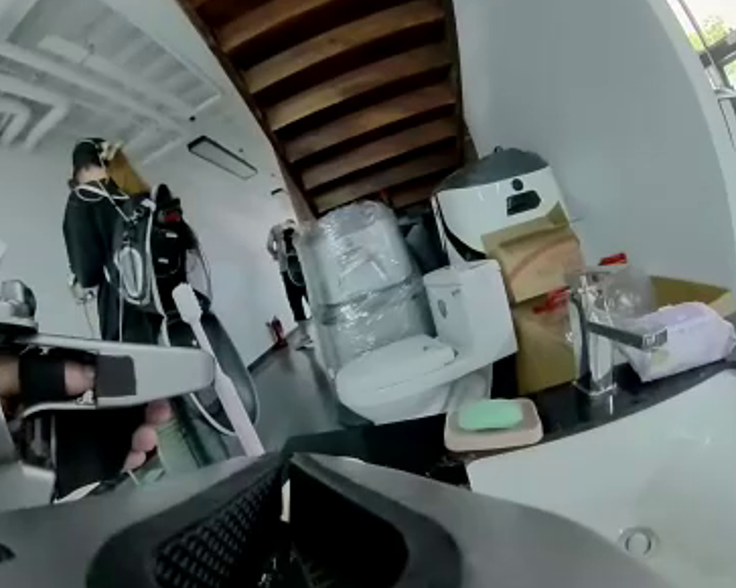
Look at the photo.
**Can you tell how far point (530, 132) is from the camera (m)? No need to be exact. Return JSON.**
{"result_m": 1.42}

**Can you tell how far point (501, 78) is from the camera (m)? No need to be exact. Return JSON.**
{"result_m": 1.40}

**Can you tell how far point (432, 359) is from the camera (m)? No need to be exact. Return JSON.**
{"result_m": 1.06}

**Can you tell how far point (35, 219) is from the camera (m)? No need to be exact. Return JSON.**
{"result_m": 1.12}

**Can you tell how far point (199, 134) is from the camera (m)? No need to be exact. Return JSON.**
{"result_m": 2.27}

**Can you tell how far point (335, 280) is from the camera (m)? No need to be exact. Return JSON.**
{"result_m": 1.48}

